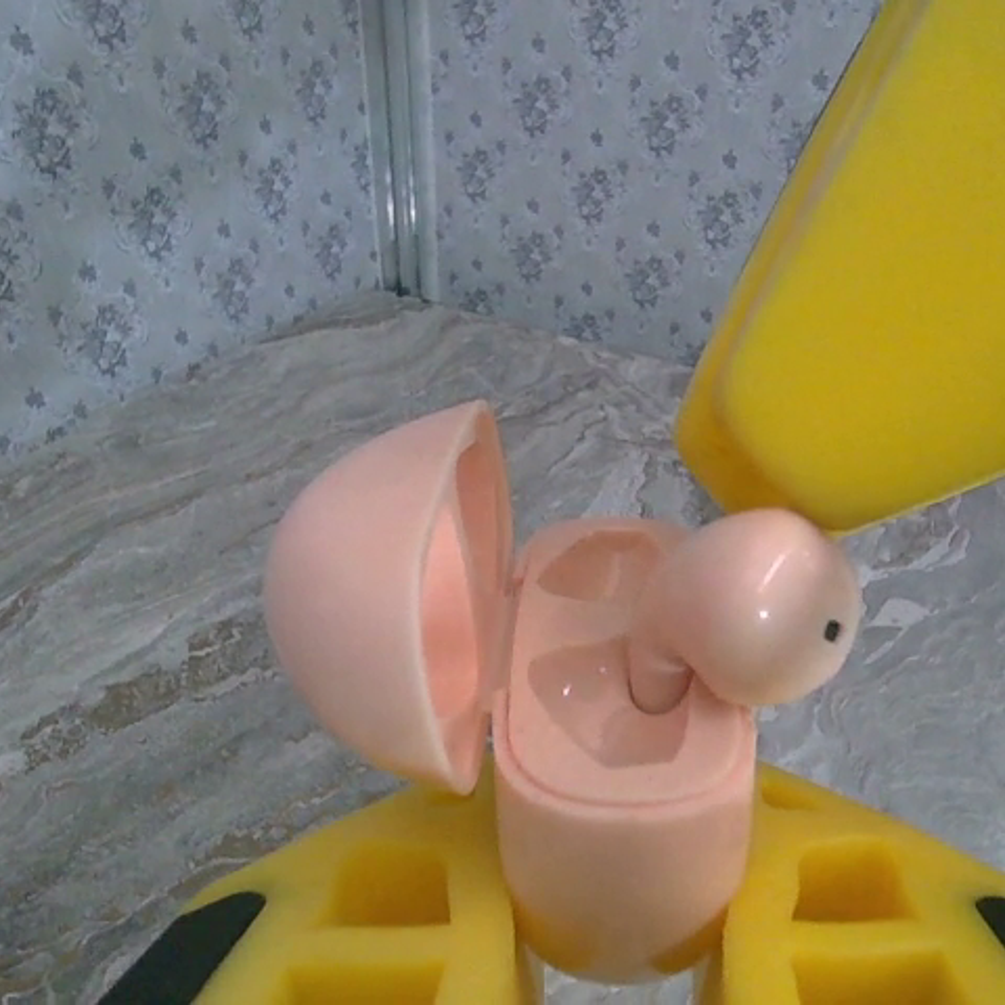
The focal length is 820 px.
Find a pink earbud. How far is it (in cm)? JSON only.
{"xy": [763, 608], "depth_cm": 5.6}
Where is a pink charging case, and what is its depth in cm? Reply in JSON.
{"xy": [616, 817], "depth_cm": 5.6}
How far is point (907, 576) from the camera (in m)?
0.45
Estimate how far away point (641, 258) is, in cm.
72.1
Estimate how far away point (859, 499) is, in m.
0.06
